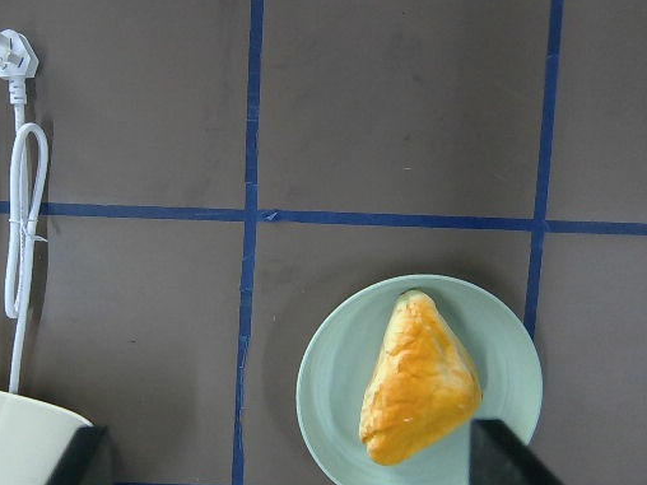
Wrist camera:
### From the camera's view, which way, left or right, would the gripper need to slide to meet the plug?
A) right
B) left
B

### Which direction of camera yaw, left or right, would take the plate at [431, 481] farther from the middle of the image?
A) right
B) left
B

